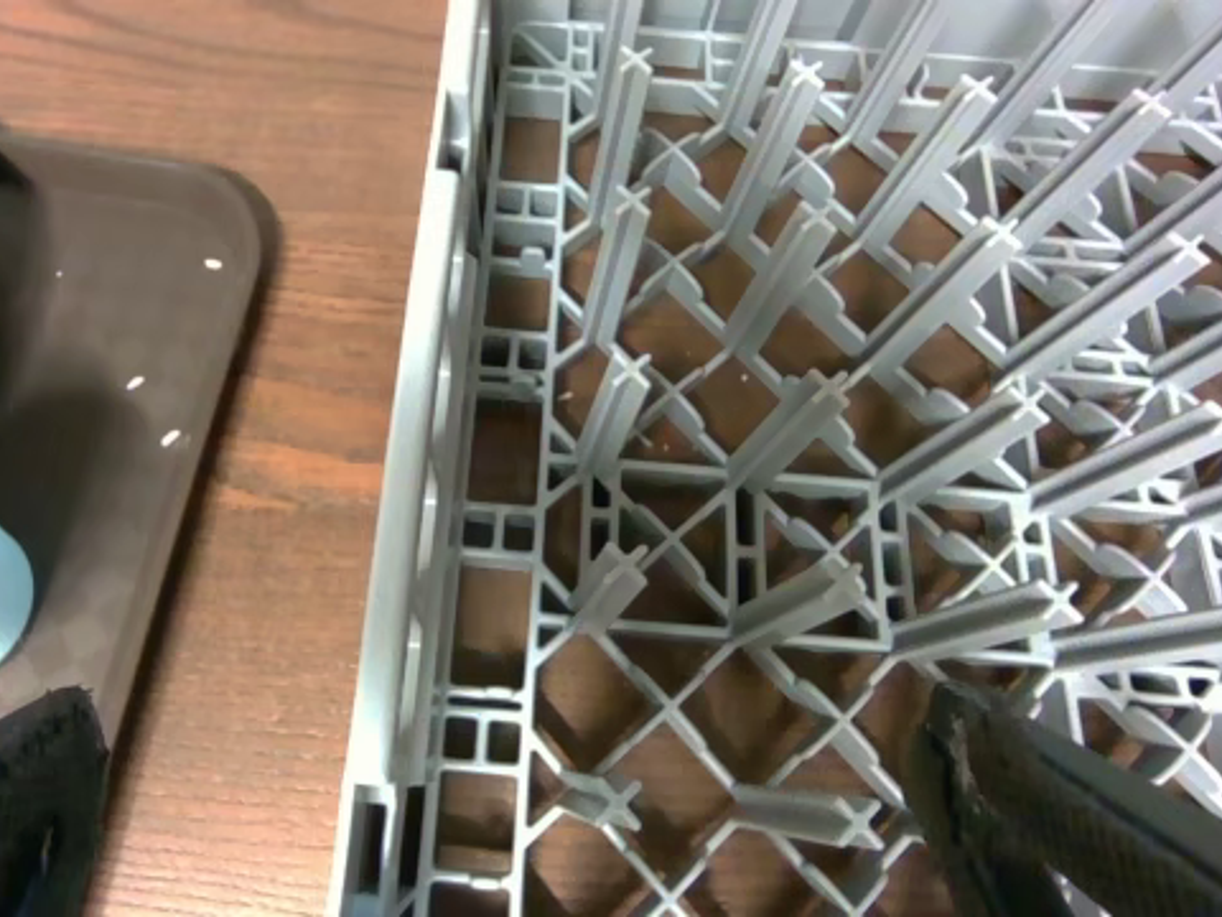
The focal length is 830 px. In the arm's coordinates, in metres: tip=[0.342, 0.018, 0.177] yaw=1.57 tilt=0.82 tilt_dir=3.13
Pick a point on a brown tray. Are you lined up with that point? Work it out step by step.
Brown tray: at (103, 240)
Where the gripper would land if lowered straight down: (488, 784)
Gap right in the image ≈ -0.158 m
Gap up in the image ≈ 0.201 m
Image right, in the arm's axes = (cos(yaw), sin(yaw)) = (cos(1.57), sin(1.57)) = (0.001, 1.000)
Image up, in the arm's axes = (-sin(yaw), cos(yaw)) = (-1.000, 0.001)
Move = gap right × image right + gap up × image up = -0.158 × (0.001, 1.000) + 0.201 × (-1.000, 0.001) = (-0.201, -0.158) m
New position = tip + move = (0.342, 0.018) + (-0.201, -0.158) = (0.141, -0.140) m
Length of the move = √((-0.201)² + (-0.158)²) = 0.256 m
Lined up (within 0.02 m)? 0.256 ≥ 0.02, so no
